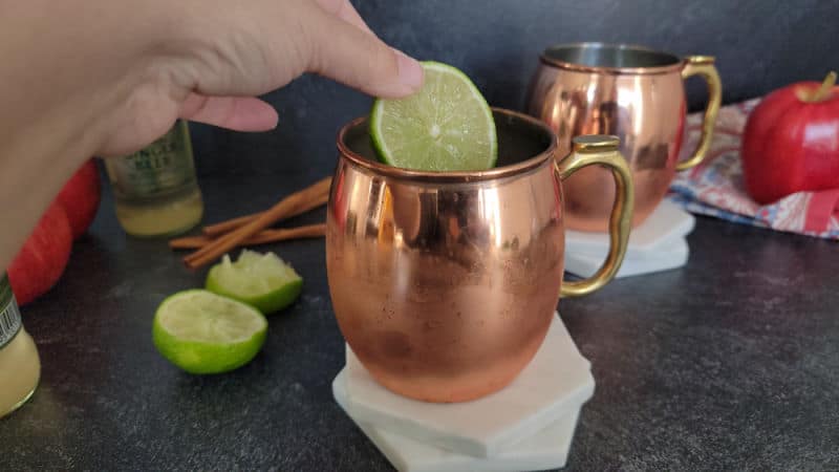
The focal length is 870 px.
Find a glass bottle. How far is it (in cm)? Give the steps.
Position in the image: (157, 187)
Edge pixels: (144, 236), (178, 120)
Span in pixels = √((178 − 144)² + (236 − 120)²) = 121 px
Actual span ≈ 7.0 cm
Depth = focal length × actual span / span in pixels = 870 × 7.0 / 121 = 50.3 cm
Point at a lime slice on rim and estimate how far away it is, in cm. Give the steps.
Position in the image: (436, 125)
Edge pixels: (370, 128), (494, 122)
Span in pixels = √((494 − 370)² + (128 − 122)²) = 124 px
Actual span ≈ 4.9 cm
Depth = focal length × actual span / span in pixels = 870 × 4.9 / 124 = 34.4 cm
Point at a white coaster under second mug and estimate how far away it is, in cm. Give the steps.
Position in the image: (641, 248)
Edge pixels: (565, 260), (692, 230)
Span in pixels = √((692 − 565)² + (260 − 230)²) = 130 px
Actual span ≈ 7.1 cm
Depth = focal length × actual span / span in pixels = 870 × 7.1 / 130 = 47.5 cm
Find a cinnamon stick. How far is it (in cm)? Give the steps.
Position in the image: (255, 238)
Edge pixels: (169, 244), (324, 230)
Span in pixels = √((324 − 169)² + (244 − 230)²) = 156 px
Actual span ≈ 9.0 cm
Depth = focal length × actual span / span in pixels = 870 × 9.0 / 156 = 50.2 cm
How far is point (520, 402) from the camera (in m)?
0.347
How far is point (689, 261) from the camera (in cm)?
48.6
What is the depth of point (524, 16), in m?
0.553
